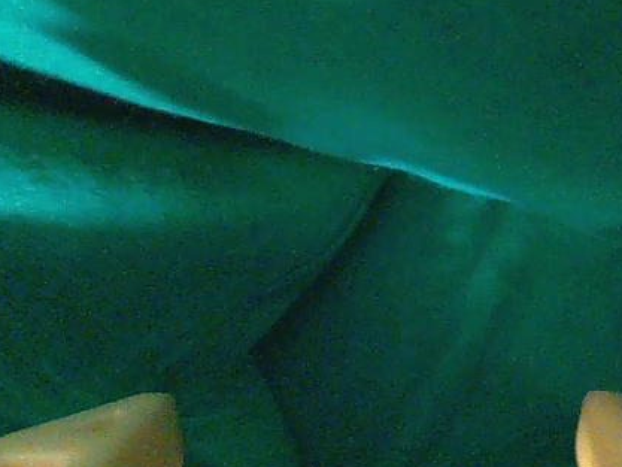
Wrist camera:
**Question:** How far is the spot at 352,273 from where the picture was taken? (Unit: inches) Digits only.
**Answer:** 9.3

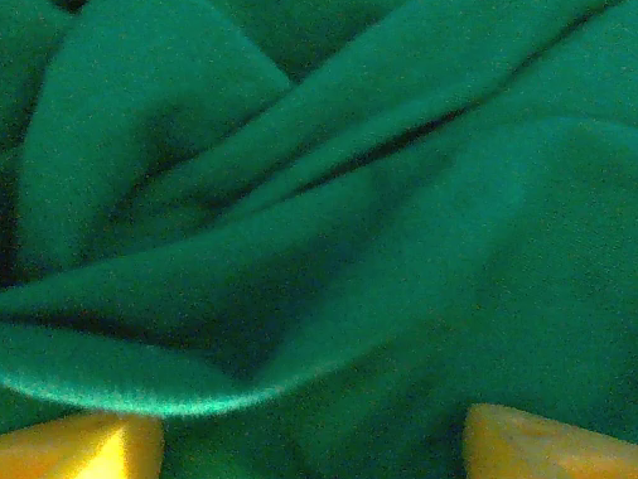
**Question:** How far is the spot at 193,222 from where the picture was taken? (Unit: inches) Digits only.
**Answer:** 3.7

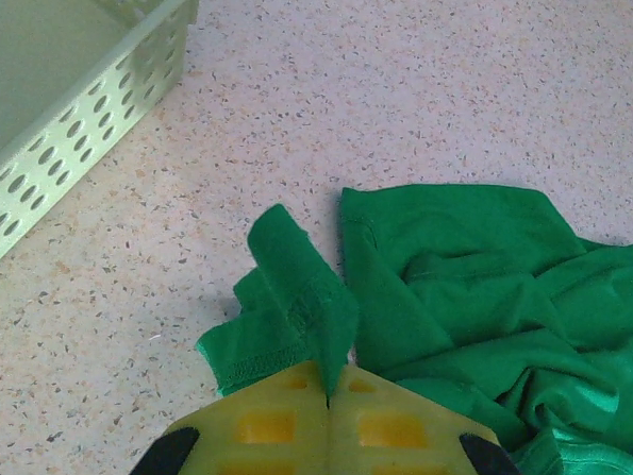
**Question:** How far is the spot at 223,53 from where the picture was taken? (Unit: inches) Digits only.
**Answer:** 9.9

